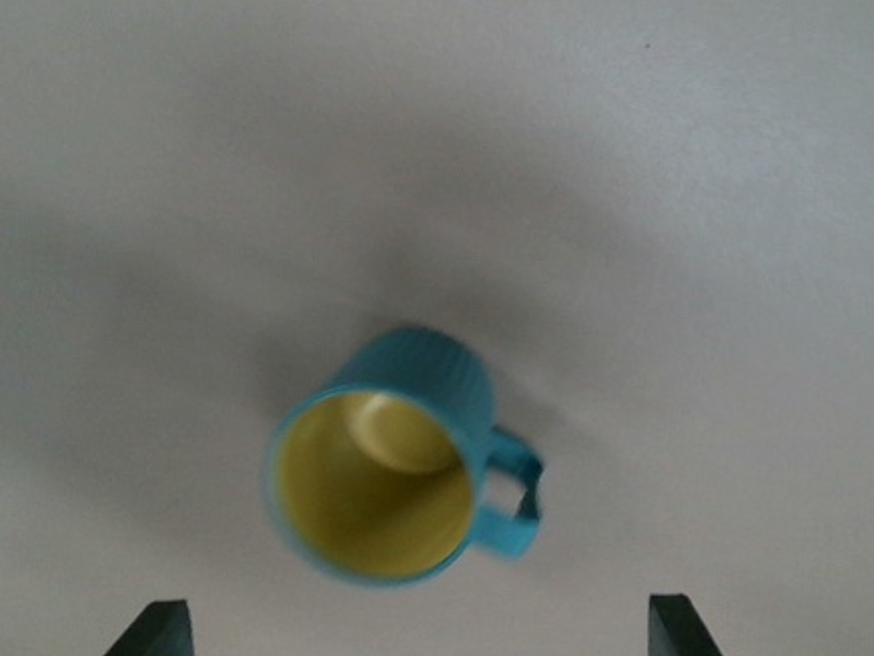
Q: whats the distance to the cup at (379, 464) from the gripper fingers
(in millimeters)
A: Estimated at 221 mm.
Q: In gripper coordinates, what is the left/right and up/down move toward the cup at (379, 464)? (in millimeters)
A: It's 32 mm left and 32 mm down.
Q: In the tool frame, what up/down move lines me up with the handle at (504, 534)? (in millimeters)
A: Move the gripper 38 mm down.
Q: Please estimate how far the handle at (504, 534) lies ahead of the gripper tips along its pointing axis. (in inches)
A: Close to 5.5 in.
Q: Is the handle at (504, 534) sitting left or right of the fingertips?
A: Right, no doubt.
